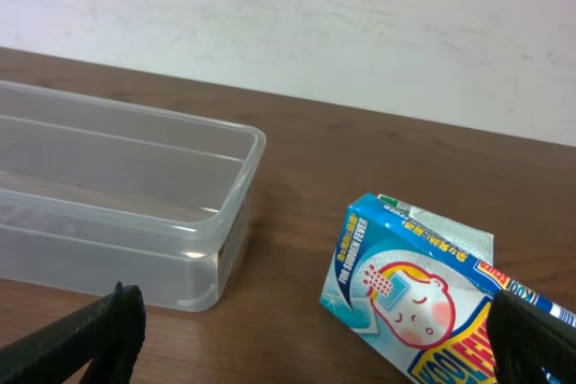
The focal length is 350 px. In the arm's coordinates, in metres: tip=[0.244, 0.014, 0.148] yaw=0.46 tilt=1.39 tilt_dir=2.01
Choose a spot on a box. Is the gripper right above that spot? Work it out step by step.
Box: pixel (114, 179)
Spot straight below the gripper: below the picture
Offset right in the picture ≈ -0.181 m
Offset up in the picture ≈ 0.214 m
Picture right, in the arm's axes = (cos(yaw), sin(yaw)) = (cos(0.46), sin(0.46)) = (0.896, 0.444)
Picture up, in the arm's axes = (-sin(yaw), cos(yaw)) = (-0.444, 0.896)
Move = offset right × picture right + offset up × picture up = -0.181 × (0.896, 0.444) + 0.214 × (-0.444, 0.896) = (-0.257, 0.111) m
Target = tip + move = (0.244, 0.014) + (-0.257, 0.111) = (-0.013, 0.125) m
Length of the move = √((-0.257)² + 0.111²) = 0.280 m
Lined up (within 0.02 m)? 0.280 ≥ 0.02, so no
